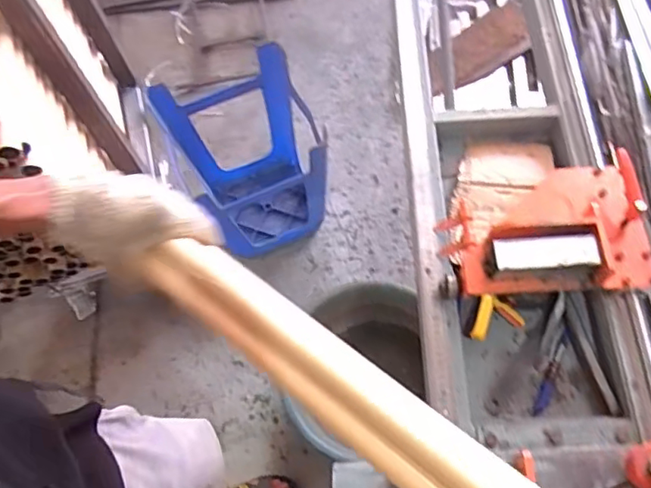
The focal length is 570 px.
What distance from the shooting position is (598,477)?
628 mm

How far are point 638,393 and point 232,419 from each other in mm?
922

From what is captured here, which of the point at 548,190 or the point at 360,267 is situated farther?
the point at 360,267

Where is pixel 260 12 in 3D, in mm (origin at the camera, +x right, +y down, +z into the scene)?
(-211, -757, 1841)

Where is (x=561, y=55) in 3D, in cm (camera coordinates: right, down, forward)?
(39.1, -31.2, 92.2)

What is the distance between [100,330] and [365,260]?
69.6cm

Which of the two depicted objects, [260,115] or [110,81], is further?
[260,115]

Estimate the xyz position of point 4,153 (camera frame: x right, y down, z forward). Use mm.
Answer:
(-373, -105, 669)

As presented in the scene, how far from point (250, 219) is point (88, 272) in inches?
16.89

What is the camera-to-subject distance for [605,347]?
75.4 cm

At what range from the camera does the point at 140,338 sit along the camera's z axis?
1.428 metres

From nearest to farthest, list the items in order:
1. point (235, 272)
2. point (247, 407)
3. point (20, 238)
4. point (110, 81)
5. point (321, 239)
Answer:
1. point (235, 272)
2. point (20, 238)
3. point (110, 81)
4. point (247, 407)
5. point (321, 239)

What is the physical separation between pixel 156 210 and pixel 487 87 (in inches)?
54.80

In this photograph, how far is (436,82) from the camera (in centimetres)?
163.0

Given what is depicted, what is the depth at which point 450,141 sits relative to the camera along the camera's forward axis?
3.104 feet

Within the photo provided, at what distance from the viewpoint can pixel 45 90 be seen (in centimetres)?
83.4

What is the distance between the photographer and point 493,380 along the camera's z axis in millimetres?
795

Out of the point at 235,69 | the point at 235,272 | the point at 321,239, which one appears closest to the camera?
the point at 235,272

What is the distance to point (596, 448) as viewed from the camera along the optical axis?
2.148 ft

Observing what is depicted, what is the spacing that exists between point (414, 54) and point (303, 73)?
82.9 cm

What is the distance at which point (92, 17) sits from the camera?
1155 millimetres

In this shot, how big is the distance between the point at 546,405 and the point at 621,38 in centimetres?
131.3

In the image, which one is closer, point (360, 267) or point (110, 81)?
point (110, 81)
